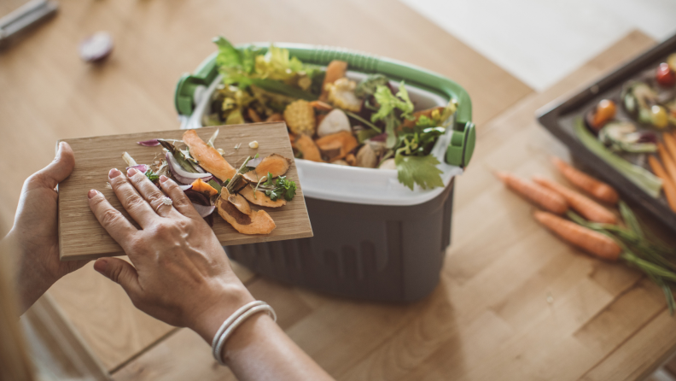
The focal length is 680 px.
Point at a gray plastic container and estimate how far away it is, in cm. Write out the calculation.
Pixel: (367, 213)
Opposite edges: (213, 56), (426, 295)
Apparent span = √((426 − 213)² + (295 − 56)²) = 320 px
Real span ≈ 32.8 cm
Distance from the camera = focal length × real span ÷ apparent span = 680 × 32.8 ÷ 320 = 69.7 cm
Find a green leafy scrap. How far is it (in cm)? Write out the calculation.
Pixel: (392, 110)
Opposite edges: (391, 147), (401, 82)
Apparent span = √((401 − 391)² + (147 − 82)²) = 66 px
Real span ≈ 6.6 cm
Distance from the camera = focal length × real span ÷ apparent span = 680 × 6.6 ÷ 66 = 68.0 cm
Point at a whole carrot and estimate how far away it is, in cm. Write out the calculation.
Pixel: (580, 236)
Opposite edges: (533, 213), (619, 254)
Apparent span = √((619 − 533)² + (254 − 213)²) = 95 px
Real span ≈ 11.5 cm
Distance from the camera = focal length × real span ÷ apparent span = 680 × 11.5 ÷ 95 = 82.3 cm
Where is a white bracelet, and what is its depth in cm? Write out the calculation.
Pixel: (236, 324)
Opposite edges: (212, 348), (264, 301)
Apparent span = √((264 − 212)² + (348 − 301)²) = 70 px
Real span ≈ 5.4 cm
Distance from the camera = focal length × real span ÷ apparent span = 680 × 5.4 ÷ 70 = 52.5 cm
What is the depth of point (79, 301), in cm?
78.5
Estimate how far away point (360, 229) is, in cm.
66.6
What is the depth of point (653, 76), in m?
0.957
